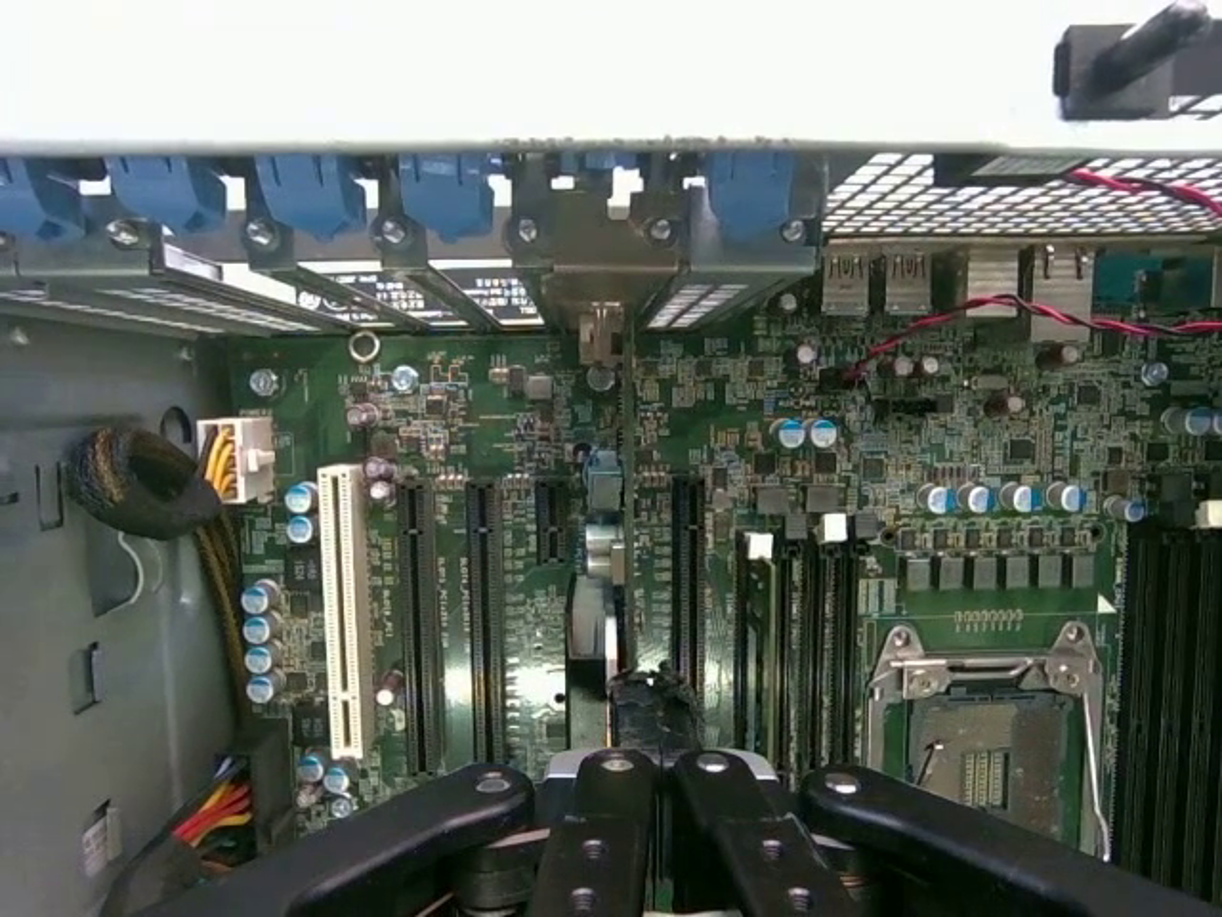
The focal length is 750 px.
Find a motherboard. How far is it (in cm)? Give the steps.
Position in the image: (867, 553)
Opposite edges: (243, 544), (1124, 571)
Apparent size = √((1124 - 243)² + (571 - 544)²) = 881 px
True size ≈ 27.3 cm
Depth = focal length · true size / apparent size = 750 · 27.3 / 881 = 23.2 cm
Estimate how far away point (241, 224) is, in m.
0.113
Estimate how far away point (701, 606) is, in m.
0.229
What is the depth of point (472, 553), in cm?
22.7
